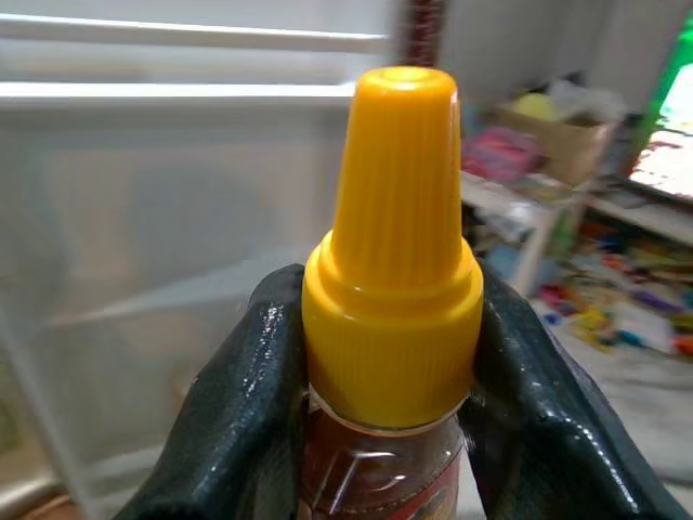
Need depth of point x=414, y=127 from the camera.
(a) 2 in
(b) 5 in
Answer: (a) 2 in
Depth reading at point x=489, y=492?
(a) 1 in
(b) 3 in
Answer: (b) 3 in
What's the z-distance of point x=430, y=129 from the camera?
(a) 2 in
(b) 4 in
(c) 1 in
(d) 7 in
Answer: (a) 2 in
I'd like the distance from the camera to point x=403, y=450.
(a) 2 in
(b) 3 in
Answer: (b) 3 in
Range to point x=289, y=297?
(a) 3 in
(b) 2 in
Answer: (a) 3 in
